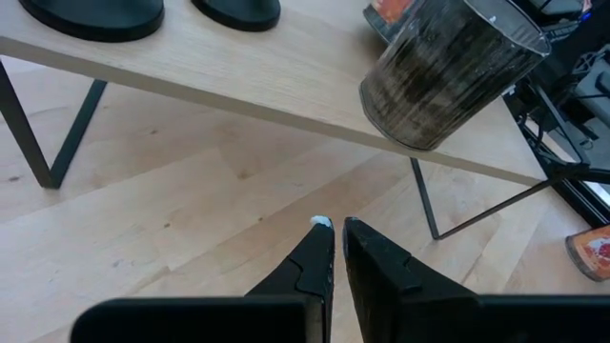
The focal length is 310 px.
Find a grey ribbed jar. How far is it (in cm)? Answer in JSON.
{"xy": [469, 44], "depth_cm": 16.2}
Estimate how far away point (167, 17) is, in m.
0.19
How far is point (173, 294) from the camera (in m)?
0.24
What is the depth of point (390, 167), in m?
0.42
